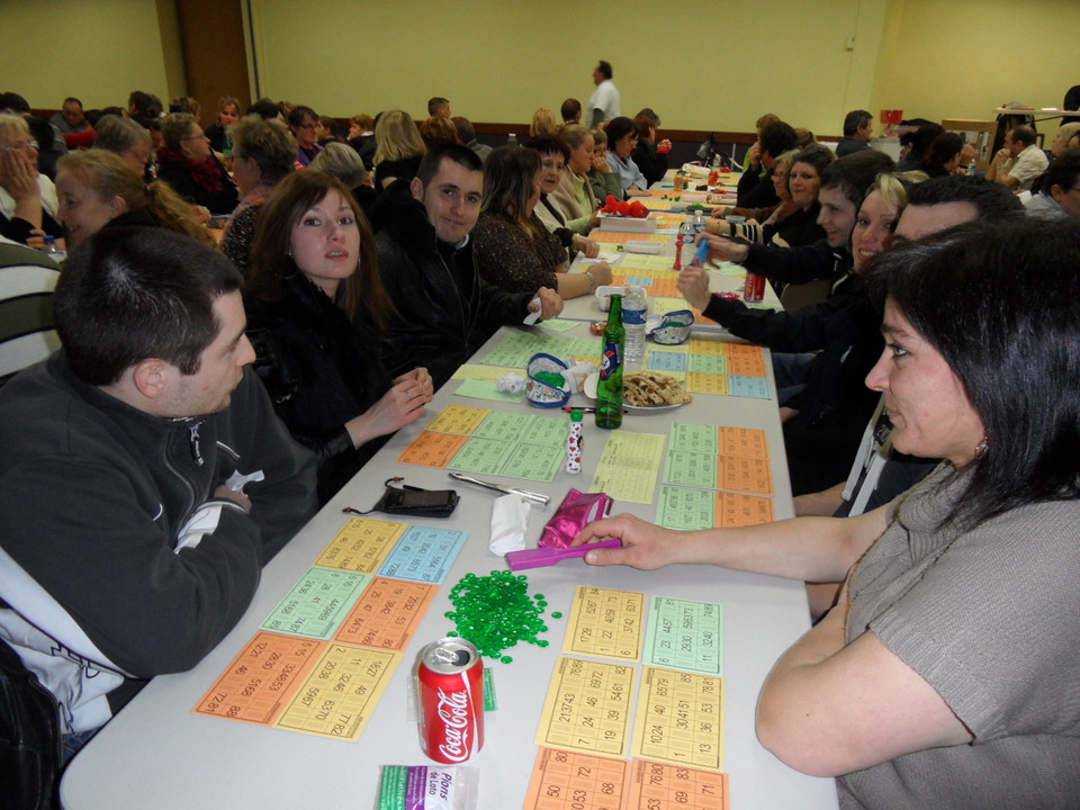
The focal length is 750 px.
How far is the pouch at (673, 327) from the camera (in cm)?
208.7
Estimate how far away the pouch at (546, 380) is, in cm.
167.8
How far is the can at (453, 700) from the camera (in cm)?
77.2
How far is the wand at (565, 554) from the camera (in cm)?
106.9
